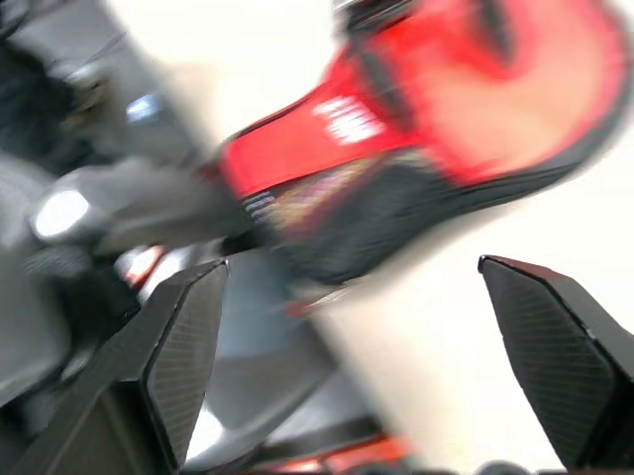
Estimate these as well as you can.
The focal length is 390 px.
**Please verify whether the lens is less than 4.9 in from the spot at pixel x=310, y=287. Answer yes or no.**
No.

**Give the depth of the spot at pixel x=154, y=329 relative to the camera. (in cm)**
6.7 cm.

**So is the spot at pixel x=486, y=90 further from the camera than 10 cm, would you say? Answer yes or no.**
Yes.

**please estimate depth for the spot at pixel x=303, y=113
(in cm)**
26.5 cm.

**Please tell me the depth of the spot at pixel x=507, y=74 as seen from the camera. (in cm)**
24.9 cm.

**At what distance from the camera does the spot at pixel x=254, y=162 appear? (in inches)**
10.2 in.

